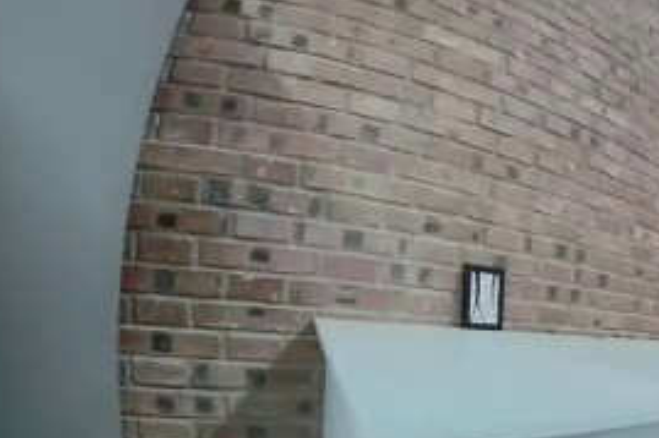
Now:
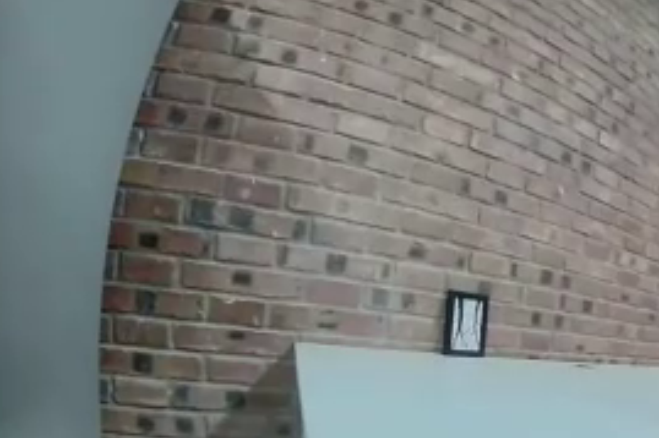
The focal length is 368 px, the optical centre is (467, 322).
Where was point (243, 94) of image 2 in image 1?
[257, 77]
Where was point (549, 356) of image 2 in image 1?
[567, 330]
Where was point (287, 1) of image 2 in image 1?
out of view
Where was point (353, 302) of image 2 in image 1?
[371, 276]
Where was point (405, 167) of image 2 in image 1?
[417, 144]
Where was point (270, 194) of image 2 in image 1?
[286, 172]
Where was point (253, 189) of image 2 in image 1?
[269, 168]
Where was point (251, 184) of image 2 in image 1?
[266, 163]
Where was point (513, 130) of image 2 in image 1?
[521, 108]
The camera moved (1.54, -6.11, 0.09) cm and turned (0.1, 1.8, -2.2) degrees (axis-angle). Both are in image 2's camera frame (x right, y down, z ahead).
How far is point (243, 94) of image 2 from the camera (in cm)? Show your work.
In image 1: (257, 77)
Lens distortion: too large to triangulate
Depth: about 59.5 cm
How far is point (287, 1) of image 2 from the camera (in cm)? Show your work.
In image 1: out of view, so can't triangulate
Depth: about 59.2 cm
